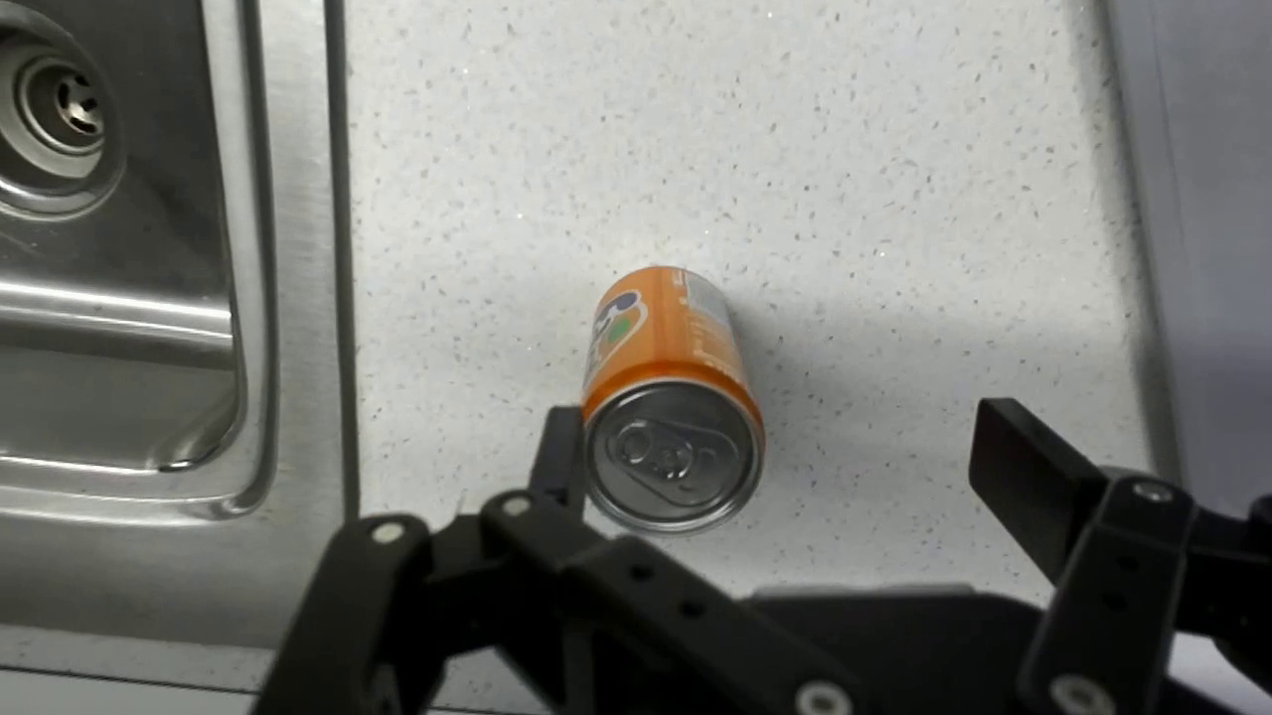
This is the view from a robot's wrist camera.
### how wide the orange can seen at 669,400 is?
4.8 cm.

